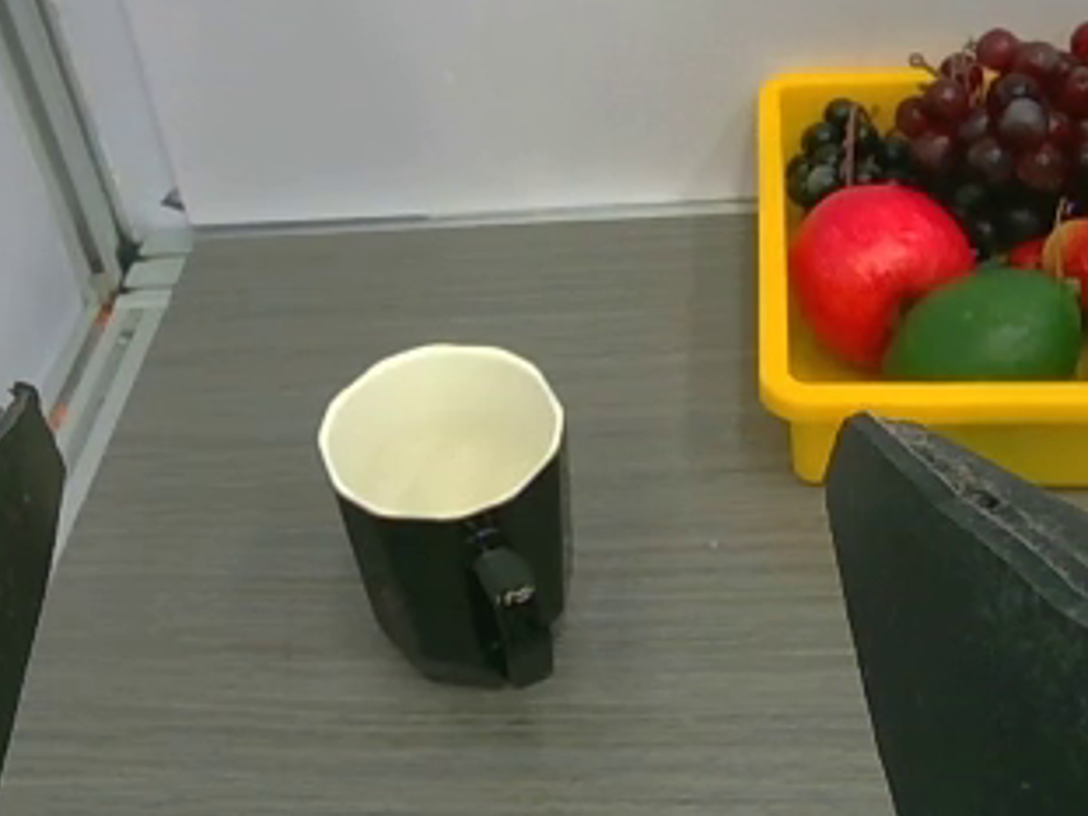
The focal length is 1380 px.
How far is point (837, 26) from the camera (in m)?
0.687
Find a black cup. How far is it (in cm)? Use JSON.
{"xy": [446, 443], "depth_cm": 50.7}
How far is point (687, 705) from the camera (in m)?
0.491
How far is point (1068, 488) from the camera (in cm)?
54.1
